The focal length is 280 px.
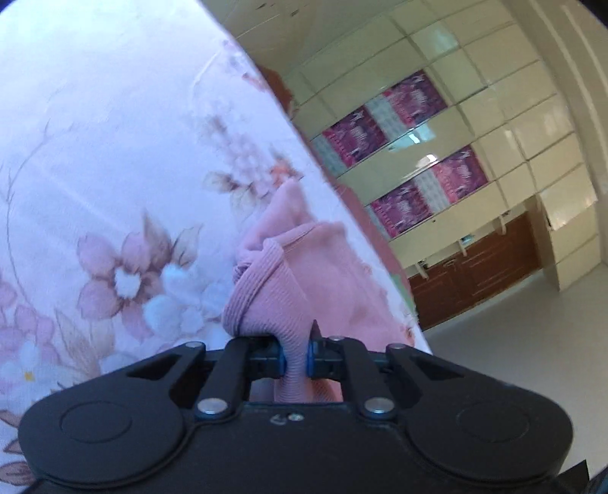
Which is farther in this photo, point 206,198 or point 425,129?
point 425,129

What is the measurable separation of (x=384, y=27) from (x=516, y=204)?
6.352 ft

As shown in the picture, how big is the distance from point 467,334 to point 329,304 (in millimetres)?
3457

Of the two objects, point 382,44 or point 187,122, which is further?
point 382,44

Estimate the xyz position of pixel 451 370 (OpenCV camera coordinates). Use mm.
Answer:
(47, 35, 73)

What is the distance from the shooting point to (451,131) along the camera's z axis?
76.07 inches

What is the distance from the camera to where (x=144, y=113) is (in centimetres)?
15.3

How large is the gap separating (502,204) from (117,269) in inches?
110.16

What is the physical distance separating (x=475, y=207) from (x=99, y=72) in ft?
8.83

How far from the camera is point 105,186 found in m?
0.11

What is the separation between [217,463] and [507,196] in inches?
110.47

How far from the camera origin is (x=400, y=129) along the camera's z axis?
6.742 feet

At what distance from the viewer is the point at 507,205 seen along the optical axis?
2039mm

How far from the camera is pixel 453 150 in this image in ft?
6.56

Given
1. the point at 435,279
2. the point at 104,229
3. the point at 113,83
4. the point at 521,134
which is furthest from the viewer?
the point at 435,279

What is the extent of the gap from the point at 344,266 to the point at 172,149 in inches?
7.12

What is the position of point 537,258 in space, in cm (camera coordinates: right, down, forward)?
(294.5, 1.2, 253.4)

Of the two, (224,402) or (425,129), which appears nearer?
(224,402)

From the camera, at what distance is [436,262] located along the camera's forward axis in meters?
2.89

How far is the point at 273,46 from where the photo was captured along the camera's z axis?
134.9 cm

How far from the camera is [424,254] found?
2487 mm

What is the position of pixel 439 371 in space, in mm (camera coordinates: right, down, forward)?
(45, 36, 77)

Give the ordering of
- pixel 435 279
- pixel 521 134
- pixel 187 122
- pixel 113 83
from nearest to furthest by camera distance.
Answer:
pixel 113 83 < pixel 187 122 < pixel 521 134 < pixel 435 279
